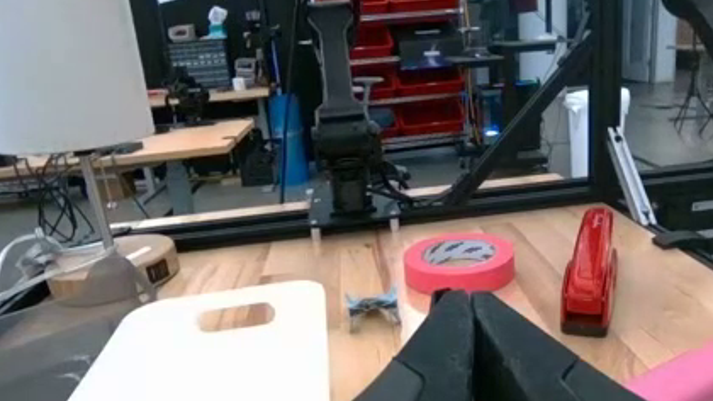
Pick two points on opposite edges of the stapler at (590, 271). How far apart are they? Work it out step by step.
Actual size ≈ 4.3 cm
Edges: (566, 268), (615, 274)
Size in the image = √((615 - 566)² + (274 - 268)²) = 49 px
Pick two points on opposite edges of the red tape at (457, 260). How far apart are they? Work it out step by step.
Actual size ≈ 11.1 cm
Edges: (404, 264), (513, 260)
Size in the image = √((513 - 404)² + (264 - 260)²) = 109 px
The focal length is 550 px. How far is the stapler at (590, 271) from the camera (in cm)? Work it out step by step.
Depth = focal length × actual size / size in the image = 550 × 4.3 / 49 = 48.3 cm
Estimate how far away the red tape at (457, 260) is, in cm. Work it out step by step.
Depth = focal length × actual size / size in the image = 550 × 11.1 / 109 = 56.0 cm
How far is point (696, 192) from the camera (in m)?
0.797
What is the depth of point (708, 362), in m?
0.288
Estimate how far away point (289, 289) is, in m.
0.418
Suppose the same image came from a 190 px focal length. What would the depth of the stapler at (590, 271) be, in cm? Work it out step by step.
Depth = focal length × actual size / size in the image = 190 × 4.3 / 49 = 16.7 cm
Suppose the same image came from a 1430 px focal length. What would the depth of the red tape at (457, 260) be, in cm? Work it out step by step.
Depth = focal length × actual size / size in the image = 1430 × 11.1 / 109 = 145.6 cm
